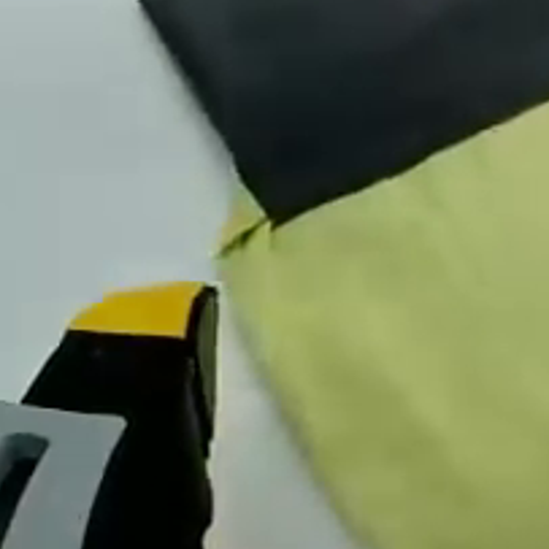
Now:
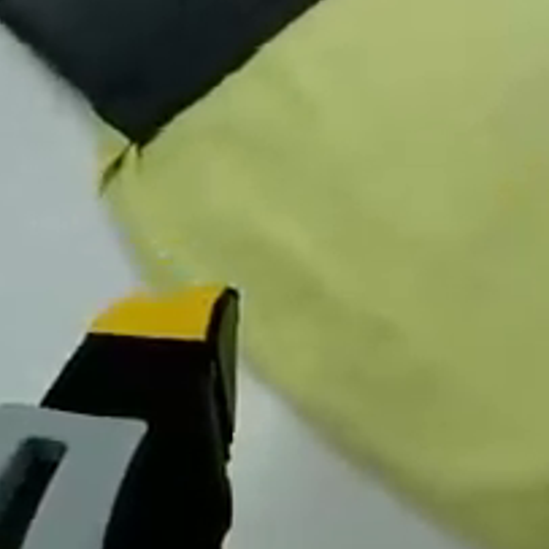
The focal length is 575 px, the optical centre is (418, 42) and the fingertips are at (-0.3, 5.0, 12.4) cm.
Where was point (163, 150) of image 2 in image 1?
[299, 238]
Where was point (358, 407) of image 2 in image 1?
out of view
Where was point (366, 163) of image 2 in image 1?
[497, 317]
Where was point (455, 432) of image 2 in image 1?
out of view
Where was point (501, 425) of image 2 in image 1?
out of view
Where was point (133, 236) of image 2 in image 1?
[245, 321]
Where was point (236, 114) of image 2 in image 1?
[383, 225]
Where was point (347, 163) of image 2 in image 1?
[479, 312]
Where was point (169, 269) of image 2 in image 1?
[272, 372]
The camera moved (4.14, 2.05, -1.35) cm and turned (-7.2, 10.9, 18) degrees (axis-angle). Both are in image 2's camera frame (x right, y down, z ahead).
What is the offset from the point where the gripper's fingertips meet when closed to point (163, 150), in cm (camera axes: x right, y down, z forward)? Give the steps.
In image 1: (299, 238)
Lens distortion: too large to triangulate
Depth by eye ≈ 21.2 cm
Right of the camera ≈ -10.2 cm
Down from the camera ≈ 4.3 cm
Offset = (right, down, depth) - fingertips = (-10.2, 4.3, 21.2) - (-0.3, 5.0, 12.4) = (-9.9, -0.7, 8.8) cm
Is that point where the fingertips would close? no
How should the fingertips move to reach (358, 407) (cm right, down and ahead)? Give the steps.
In image 1: out of view, so can't triangulate
Depth by eye ≈ 14.9 cm
Right of the camera ≈ -1.8 cm
Down from the camera ≈ 11.1 cm
Offset = (right, down, depth) - fingertips = (-1.8, 11.1, 14.9) - (-0.3, 5.0, 12.4) = (-1.5, 6.1, 2.5) cm
Is that point where the fingertips would close? no
